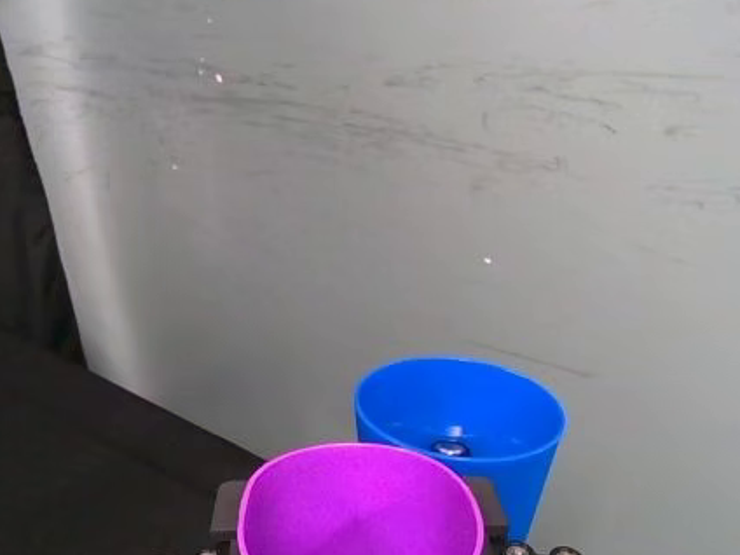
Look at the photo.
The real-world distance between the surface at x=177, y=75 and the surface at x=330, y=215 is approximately 24.4 centimetres.
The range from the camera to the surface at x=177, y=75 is 76.1 centimetres.
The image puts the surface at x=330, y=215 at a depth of 72.1 centimetres.
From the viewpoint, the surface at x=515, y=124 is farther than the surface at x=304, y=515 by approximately 42.0 centimetres.
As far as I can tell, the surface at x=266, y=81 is 69.9 centimetres from the camera.
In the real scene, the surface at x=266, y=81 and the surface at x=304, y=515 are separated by 60.2 centimetres, point to point.
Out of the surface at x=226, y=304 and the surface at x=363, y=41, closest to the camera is the surface at x=363, y=41.
